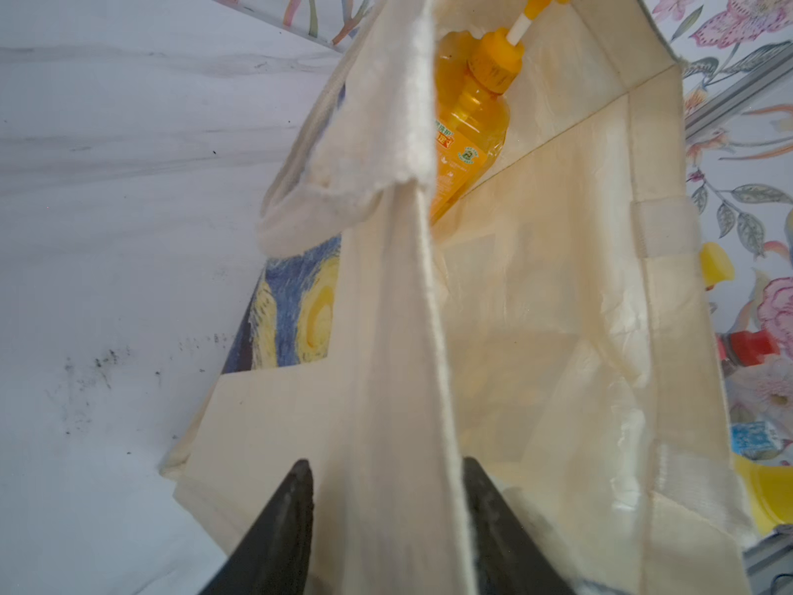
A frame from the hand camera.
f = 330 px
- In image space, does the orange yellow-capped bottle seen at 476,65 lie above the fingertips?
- Yes.
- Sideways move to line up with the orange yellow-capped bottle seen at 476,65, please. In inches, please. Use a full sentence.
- I need to move sideways to line up with the orange yellow-capped bottle seen at 476,65, and the move is 2.4 in to the right.
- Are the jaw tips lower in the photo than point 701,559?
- No.
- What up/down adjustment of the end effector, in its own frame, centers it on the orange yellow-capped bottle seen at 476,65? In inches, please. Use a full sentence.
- In the end effector's frame, the vertical correction needed to align with the orange yellow-capped bottle seen at 476,65 is 4.5 in up.
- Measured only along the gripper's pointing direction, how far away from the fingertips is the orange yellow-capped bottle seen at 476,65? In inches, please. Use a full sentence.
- Ignoring sideways offset, the orange yellow-capped bottle seen at 476,65 is ahead of the fingertips along the tool axis by 7.9 in.
